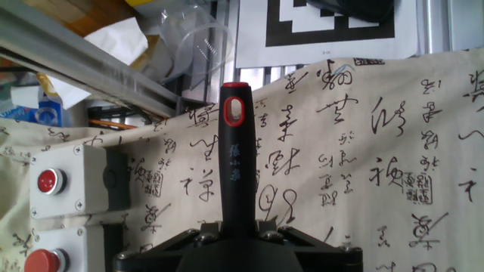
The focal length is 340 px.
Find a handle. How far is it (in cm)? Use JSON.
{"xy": [236, 128], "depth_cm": 14.9}
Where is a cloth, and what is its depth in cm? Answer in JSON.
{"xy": [370, 123], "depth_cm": 37.5}
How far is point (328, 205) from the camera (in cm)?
37.4
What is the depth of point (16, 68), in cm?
43.4
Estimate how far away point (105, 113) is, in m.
0.480
